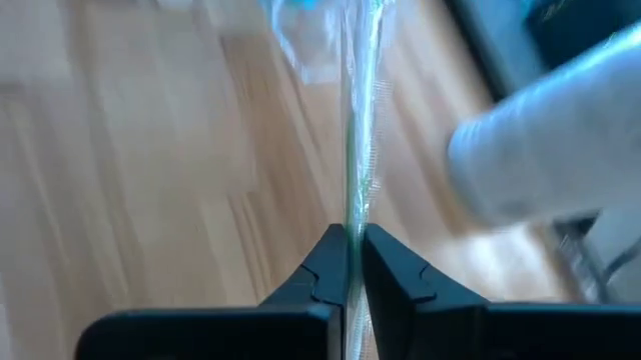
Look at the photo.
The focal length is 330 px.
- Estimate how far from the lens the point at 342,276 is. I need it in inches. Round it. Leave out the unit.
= 3
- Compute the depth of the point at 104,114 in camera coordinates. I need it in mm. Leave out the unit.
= 179
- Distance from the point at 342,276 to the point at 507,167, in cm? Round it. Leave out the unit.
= 24
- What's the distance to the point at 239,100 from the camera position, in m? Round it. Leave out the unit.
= 0.22
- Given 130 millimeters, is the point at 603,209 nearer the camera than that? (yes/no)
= No
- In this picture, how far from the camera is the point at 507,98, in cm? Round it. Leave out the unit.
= 36
